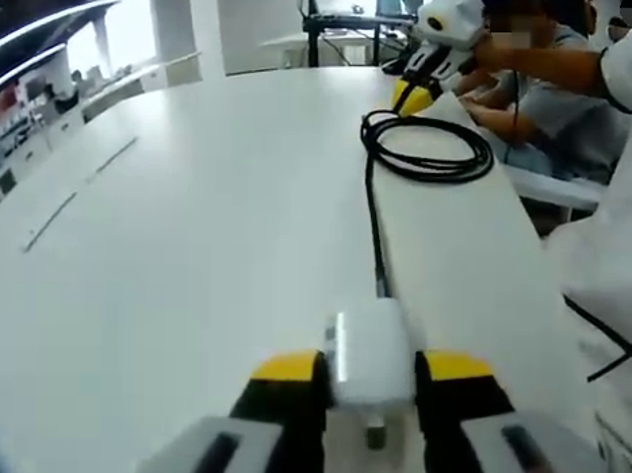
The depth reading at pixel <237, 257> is 7.8 inches.
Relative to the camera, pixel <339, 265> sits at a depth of 7.2 inches.
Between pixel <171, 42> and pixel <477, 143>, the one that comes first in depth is pixel <477, 143>.
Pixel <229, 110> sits 18.1 inches from the camera.
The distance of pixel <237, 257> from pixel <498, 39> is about 16.3 inches.
